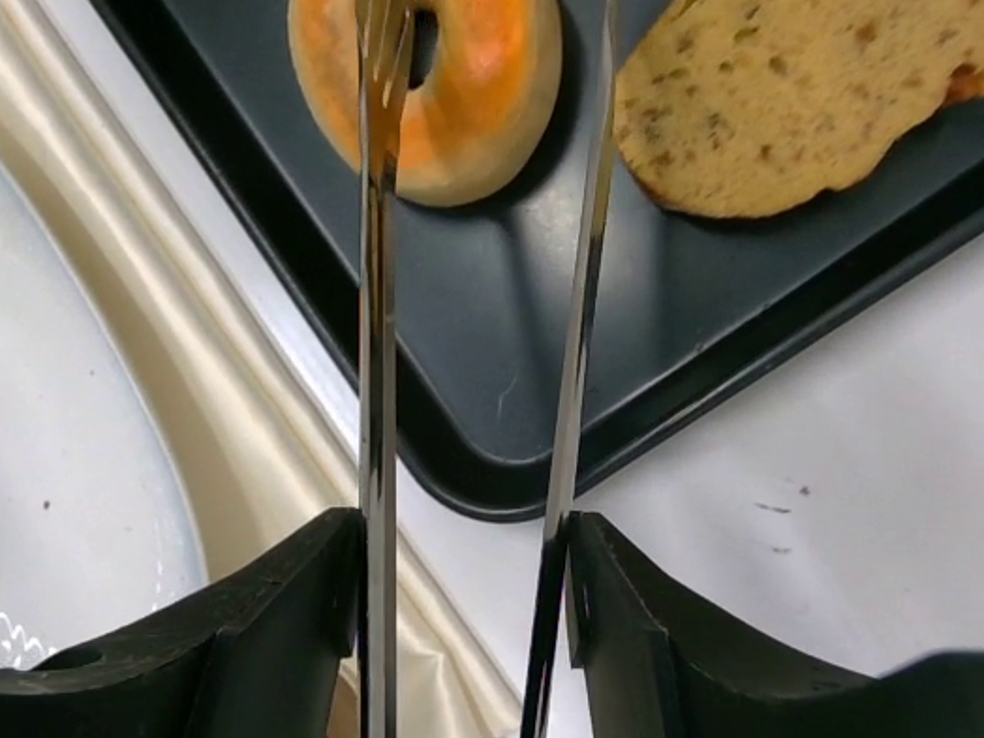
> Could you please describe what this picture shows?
A gripper holding tong-like metal utensils reaches over a dark tray with a ring-shaped bread item and a tan, speckled slice, beside cream fabric and a white dish on a white surface.
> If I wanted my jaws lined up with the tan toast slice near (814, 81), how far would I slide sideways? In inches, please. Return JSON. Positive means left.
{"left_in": -3.8}
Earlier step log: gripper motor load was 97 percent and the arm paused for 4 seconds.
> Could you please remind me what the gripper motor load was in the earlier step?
The gripper motor load was 97 percent.
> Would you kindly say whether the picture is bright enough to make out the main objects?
Yes, it's well lit, though slightly soft.
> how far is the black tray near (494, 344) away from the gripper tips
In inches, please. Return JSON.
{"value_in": 4.9}
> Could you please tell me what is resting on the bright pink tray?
The tray is actually black; it holds bread-like items.
